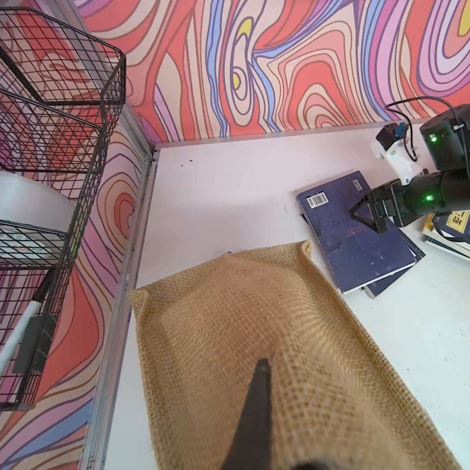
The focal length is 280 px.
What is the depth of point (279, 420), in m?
0.069
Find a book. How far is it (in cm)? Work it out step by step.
Pixel: (366, 255)
Edge pixels: (333, 180), (380, 279)
Size in the image = sqrt((380 - 333)^2 + (279 - 180)^2) = 110 px
Physical size: about 19.9 cm
Depth = focal length * physical size / size in the image = 280 * 19.9 / 110 = 50.7 cm
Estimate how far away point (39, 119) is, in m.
0.421
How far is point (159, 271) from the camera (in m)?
0.557
